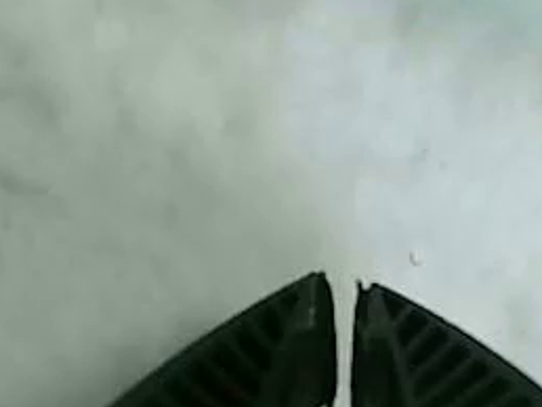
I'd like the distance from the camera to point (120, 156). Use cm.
14.9
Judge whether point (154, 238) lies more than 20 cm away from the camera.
No
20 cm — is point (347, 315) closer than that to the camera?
Yes
